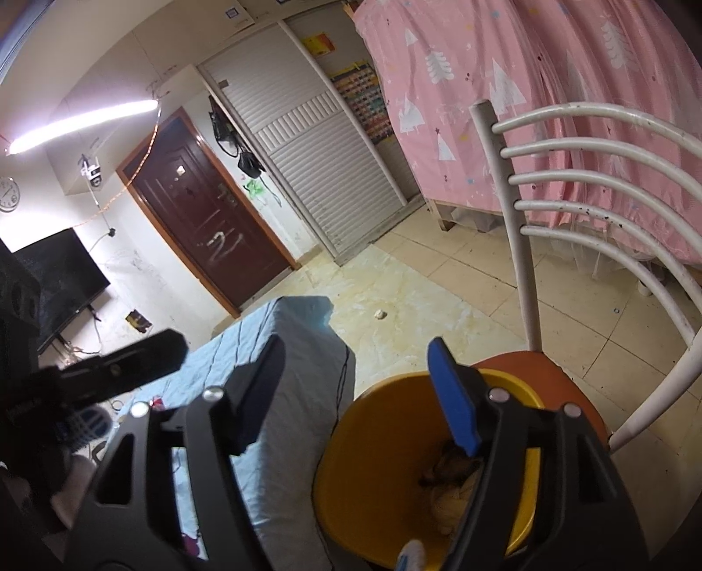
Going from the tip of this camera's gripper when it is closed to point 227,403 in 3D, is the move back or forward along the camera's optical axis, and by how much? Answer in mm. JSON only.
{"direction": "back", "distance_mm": 60}

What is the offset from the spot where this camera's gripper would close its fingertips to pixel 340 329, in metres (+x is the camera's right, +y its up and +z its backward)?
(-0.089, -0.269, -1.434)

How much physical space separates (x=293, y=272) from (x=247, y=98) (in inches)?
67.23

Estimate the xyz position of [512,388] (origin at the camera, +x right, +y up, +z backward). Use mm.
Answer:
(151, -108, -214)

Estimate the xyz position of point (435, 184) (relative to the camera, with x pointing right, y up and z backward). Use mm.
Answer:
(454, 526, -1426)

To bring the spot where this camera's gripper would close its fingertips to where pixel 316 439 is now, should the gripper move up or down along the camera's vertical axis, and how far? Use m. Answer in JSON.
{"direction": "down", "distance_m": 0.140}

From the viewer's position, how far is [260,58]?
4.689 ft

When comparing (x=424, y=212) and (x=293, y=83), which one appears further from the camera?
(x=424, y=212)

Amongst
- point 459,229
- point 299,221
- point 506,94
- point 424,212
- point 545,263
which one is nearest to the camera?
point 506,94

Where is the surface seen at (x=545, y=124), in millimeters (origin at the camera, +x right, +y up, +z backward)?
(650, 522, -647)

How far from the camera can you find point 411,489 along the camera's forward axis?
315mm

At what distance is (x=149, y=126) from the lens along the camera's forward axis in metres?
1.611

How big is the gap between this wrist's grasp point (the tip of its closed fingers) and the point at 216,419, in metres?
0.078

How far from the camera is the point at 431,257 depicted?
1.604m

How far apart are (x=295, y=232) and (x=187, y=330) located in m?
1.424

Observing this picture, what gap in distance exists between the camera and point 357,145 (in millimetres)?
1904

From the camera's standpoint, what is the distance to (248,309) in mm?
2605

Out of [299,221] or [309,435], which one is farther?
[299,221]

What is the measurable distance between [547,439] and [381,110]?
7.628 ft

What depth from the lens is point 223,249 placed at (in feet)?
7.992

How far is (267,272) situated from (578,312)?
101.82 inches

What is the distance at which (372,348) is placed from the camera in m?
1.300

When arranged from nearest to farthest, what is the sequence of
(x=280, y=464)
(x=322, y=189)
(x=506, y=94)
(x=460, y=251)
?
(x=280, y=464)
(x=506, y=94)
(x=460, y=251)
(x=322, y=189)

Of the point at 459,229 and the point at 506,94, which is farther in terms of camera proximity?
the point at 459,229

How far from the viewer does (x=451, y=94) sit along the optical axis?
3.098 feet

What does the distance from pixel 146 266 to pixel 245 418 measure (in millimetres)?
2807

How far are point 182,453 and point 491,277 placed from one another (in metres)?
1.320
